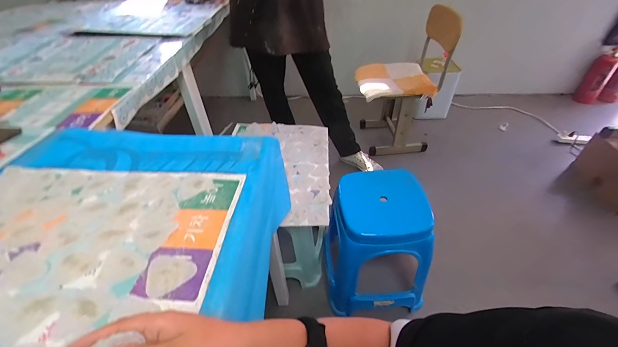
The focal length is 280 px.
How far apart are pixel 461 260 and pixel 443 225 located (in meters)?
0.21

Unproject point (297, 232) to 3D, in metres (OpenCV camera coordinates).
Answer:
(-0.036, 0.201, 0.966)

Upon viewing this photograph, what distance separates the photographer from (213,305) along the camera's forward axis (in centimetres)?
35.4

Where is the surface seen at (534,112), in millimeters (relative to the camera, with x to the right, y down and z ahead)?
(1583, -425, 1937)

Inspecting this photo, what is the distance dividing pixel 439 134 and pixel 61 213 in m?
1.89

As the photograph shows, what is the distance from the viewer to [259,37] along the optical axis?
118.9 cm

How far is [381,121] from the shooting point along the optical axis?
1.89 metres

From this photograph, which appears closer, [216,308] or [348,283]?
[216,308]

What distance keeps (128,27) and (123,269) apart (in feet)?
4.25

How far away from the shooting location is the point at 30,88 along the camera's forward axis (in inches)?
33.19

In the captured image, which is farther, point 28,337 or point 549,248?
point 549,248

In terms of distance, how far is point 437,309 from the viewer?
1.53 m

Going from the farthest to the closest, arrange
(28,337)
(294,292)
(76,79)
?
(294,292)
(76,79)
(28,337)

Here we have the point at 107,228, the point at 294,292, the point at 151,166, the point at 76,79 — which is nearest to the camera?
the point at 107,228

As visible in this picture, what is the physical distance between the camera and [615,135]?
1362 millimetres

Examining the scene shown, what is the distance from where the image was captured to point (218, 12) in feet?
4.59

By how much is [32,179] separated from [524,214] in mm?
1650

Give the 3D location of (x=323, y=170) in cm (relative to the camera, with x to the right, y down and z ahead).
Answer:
(5.2, -0.9, 96.1)

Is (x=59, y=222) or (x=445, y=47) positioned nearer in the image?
(x=59, y=222)

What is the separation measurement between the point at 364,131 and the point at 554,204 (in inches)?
43.88

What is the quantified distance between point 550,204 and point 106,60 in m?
1.79

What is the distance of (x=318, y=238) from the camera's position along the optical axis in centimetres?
110.1

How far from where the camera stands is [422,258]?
847mm
